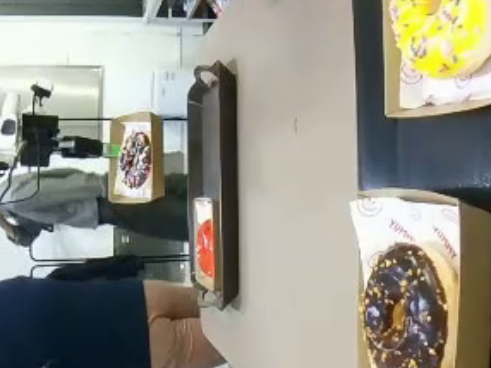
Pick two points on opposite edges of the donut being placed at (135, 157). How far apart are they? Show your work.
Actual size: about 9.5 cm
Edges: (135, 131), (135, 188)
Size in pixels = 188 - 131 = 57 px
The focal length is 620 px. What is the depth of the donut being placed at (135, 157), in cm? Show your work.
Depth = focal length * actual size / size in pixels = 620 * 9.5 / 57 = 103.3 cm
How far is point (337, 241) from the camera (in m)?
0.578
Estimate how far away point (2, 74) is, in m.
4.137
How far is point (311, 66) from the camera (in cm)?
62.4
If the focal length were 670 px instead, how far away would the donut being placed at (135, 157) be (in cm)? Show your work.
Depth = focal length * actual size / size in pixels = 670 * 9.5 / 57 = 111.7 cm
